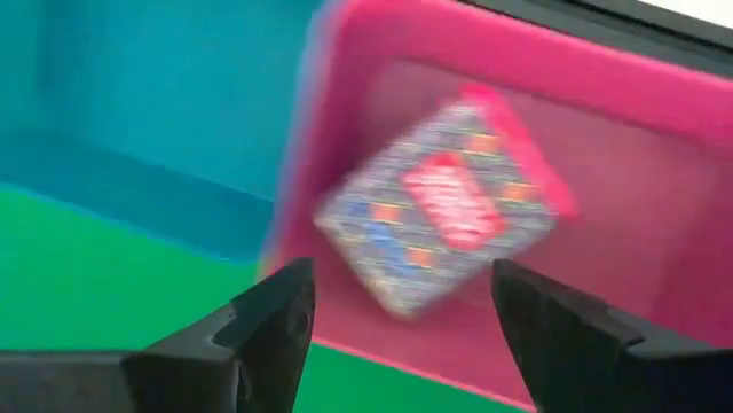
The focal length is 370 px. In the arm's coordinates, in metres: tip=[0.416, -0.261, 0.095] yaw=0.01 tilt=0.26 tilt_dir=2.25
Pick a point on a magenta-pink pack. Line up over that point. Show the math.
Magenta-pink pack: pixel (446, 212)
Spot straight below the gripper: (413, 238)
Error right in the image ≈ 0.013 m
Error up in the image ≈ 0.011 m
Image right, in the arm's axes = (cos(yaw), sin(yaw)) = (cos(0.01), sin(0.01)) = (1.000, 0.010)
Image up, in the arm's axes = (-sin(yaw), cos(yaw)) = (-0.010, 1.000)
Move = error right × image right + error up × image up = 0.013 × (1.000, 0.010) + 0.011 × (-0.010, 1.000) = (0.013, 0.011) m
Target = tip + move = (0.416, -0.261) + (0.013, 0.011) = (0.429, -0.250) m
Length of the move = √(0.013² + 0.011²) = 0.017 m
Lined up to begin with (within 0.02 m)? 0.017 < 0.02, so yes
